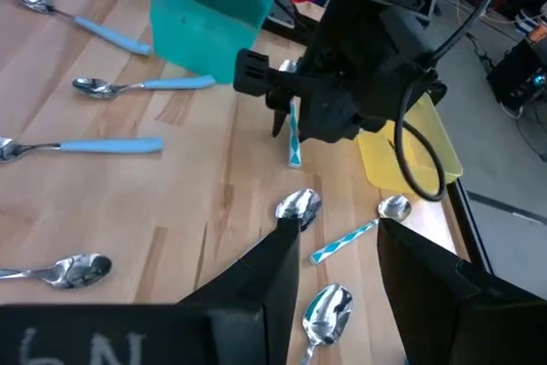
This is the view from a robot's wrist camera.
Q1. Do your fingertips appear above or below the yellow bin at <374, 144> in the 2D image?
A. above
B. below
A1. B.

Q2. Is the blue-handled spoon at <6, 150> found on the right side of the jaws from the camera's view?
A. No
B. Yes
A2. A.

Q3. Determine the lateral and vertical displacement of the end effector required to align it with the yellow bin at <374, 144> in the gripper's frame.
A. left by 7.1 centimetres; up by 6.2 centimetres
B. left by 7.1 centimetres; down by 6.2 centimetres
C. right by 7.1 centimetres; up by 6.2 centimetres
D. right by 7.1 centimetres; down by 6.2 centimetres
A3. D.

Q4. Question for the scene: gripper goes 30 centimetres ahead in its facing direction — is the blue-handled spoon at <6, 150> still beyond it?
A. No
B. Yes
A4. A.

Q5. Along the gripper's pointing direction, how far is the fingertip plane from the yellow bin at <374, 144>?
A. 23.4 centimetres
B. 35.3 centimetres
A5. B.

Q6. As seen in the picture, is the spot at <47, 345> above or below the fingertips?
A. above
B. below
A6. B.

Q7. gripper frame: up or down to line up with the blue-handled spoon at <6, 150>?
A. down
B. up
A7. A.

